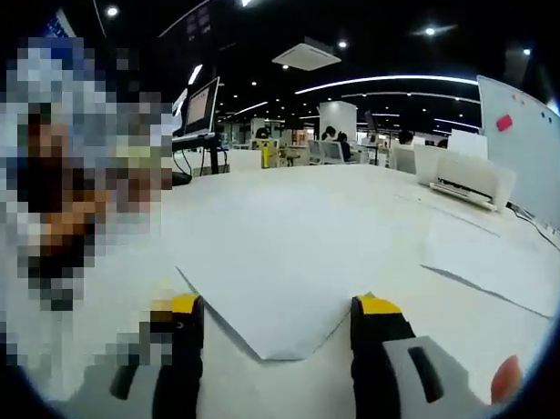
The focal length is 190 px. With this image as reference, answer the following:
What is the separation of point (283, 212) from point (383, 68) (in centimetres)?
444.1

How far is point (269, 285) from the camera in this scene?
0.444ft

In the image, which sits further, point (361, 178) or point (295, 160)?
point (295, 160)

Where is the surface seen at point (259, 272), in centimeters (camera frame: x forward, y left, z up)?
(15.1, 1.7, -5.2)

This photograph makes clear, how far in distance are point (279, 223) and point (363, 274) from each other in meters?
0.128

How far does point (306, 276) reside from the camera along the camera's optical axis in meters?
0.145

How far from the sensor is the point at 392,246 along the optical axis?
7.19 inches

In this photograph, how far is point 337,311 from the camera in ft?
0.360

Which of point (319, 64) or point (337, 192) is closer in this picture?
point (337, 192)

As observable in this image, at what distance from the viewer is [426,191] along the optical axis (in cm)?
45.0

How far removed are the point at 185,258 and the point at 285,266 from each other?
0.312 ft

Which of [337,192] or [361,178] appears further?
[361,178]

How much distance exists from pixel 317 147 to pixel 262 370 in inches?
150.70

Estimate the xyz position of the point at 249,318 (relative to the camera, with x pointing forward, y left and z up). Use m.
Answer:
(0.105, 0.019, -0.068)

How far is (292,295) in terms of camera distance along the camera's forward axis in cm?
12.5

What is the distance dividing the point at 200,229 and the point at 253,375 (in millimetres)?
187

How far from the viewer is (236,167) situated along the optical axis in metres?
2.047

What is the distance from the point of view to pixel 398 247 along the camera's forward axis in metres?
0.180

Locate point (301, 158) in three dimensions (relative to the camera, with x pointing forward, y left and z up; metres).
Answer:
(4.418, -0.520, 1.210)

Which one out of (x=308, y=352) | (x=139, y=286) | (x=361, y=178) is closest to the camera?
(x=308, y=352)

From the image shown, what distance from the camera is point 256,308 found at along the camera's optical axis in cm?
11.3

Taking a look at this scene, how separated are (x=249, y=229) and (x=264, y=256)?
2.37 inches

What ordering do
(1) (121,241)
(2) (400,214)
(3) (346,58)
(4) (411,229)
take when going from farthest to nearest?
(3) (346,58)
(2) (400,214)
(4) (411,229)
(1) (121,241)
